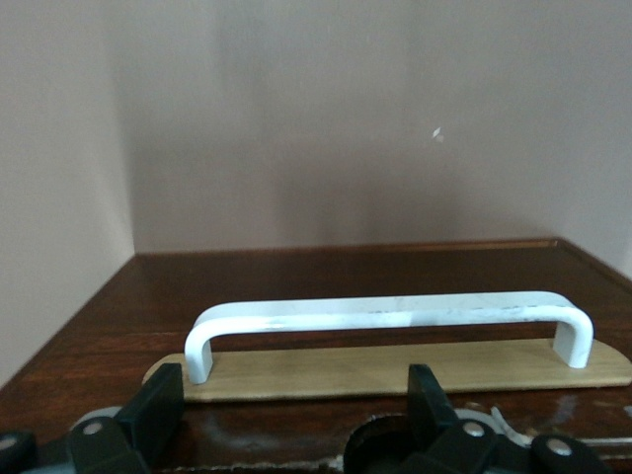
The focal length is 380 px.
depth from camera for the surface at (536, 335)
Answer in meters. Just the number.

0.189

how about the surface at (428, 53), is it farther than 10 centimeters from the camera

yes

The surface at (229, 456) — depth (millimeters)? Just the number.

134

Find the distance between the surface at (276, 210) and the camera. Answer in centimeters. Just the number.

29.3

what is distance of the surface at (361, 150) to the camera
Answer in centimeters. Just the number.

27.6

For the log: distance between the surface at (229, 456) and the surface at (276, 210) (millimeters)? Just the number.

187

